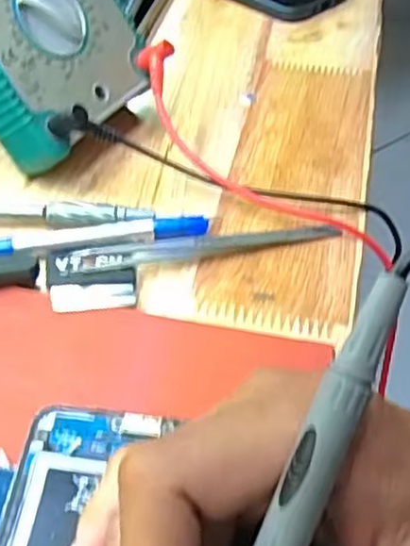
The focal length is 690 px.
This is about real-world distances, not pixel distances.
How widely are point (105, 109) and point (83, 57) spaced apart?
29 millimetres

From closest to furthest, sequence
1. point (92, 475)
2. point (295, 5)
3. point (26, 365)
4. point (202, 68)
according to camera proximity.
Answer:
point (92, 475)
point (26, 365)
point (202, 68)
point (295, 5)

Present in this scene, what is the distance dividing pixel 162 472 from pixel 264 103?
326 millimetres

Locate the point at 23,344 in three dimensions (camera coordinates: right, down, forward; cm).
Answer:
(-7.4, 2.9, 27.5)

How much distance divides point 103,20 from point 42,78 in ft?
0.20

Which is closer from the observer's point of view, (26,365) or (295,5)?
(26,365)

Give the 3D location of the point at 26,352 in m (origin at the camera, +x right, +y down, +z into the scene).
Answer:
(-0.072, 0.032, 0.272)

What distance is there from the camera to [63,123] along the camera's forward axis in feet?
1.09

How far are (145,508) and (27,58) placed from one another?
26.4 cm

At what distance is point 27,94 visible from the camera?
0.34 metres

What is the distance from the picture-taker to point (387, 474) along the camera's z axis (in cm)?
15.4

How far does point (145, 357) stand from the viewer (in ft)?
0.90

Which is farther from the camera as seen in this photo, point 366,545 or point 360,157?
point 360,157

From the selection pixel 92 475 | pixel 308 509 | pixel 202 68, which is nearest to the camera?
pixel 308 509

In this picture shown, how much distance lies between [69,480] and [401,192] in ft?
6.02

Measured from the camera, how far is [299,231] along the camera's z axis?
13.42 inches

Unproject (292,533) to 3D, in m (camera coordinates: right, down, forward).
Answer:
(0.017, 0.053, 0.140)

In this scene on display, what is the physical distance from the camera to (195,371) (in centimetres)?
27.0

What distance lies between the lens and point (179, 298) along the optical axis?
0.31 m

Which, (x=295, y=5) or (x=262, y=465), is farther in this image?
(x=295, y=5)

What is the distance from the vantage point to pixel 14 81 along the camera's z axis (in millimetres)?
333

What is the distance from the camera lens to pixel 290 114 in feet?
1.39

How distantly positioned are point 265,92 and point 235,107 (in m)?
0.03
